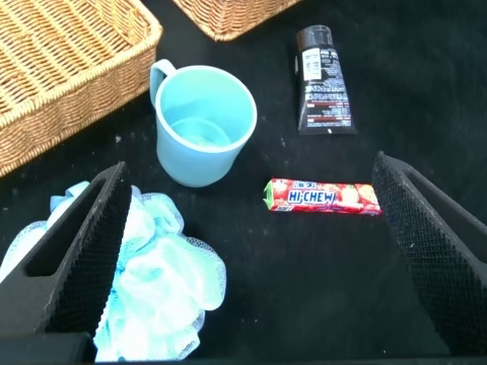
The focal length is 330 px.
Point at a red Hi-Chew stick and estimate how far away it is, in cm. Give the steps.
Location: (323, 198)
Edge pixels: (321, 212), (322, 182)
Apparent span = √((322 - 321)² + (212 - 182)²) = 30 px
Actual span ≈ 3.0 cm
Depth = focal length · actual span / apparent span = 330 · 3.0 / 30 = 33.0 cm
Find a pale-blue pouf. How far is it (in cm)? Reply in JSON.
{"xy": [150, 284], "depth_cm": 19.5}
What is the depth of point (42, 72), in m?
0.328
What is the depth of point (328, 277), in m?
0.315
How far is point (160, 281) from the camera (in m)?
0.197
